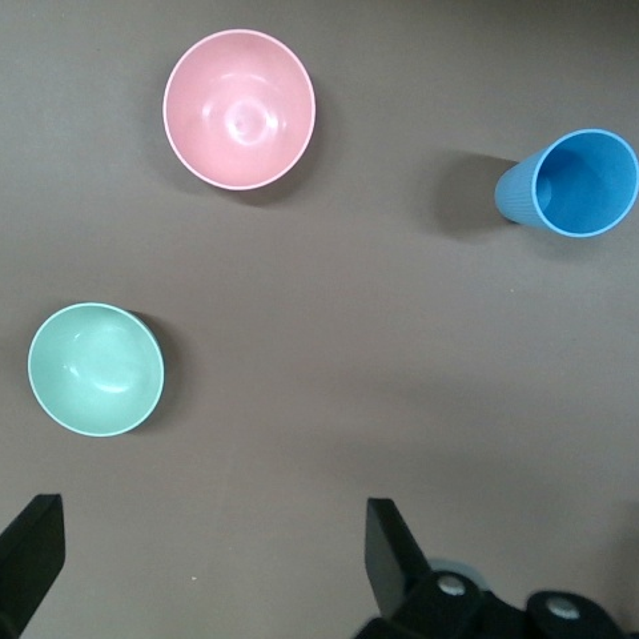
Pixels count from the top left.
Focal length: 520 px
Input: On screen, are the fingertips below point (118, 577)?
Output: no
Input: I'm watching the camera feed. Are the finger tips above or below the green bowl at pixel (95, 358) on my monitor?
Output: below
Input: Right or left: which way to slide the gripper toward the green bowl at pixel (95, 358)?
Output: left
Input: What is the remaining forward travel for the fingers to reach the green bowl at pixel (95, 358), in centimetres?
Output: 38.8 cm
